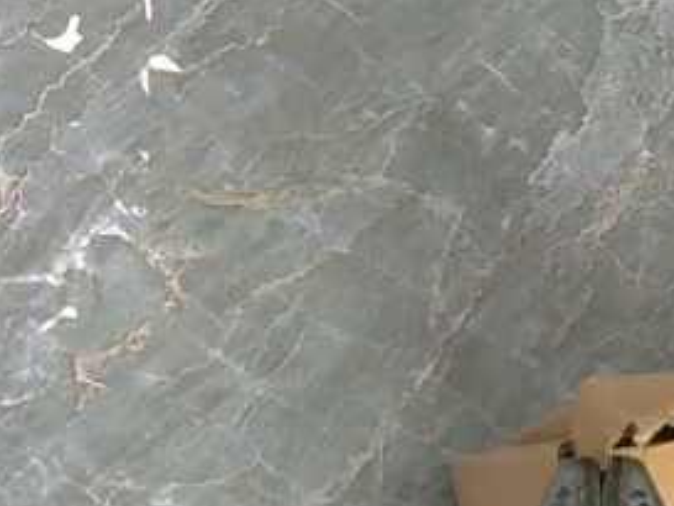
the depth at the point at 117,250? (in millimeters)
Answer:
300 mm
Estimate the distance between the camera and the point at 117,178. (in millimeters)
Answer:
306 mm
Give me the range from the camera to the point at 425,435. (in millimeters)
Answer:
285 mm
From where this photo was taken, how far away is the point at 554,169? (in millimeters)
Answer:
307 mm
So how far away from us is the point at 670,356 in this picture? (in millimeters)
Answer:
291 mm
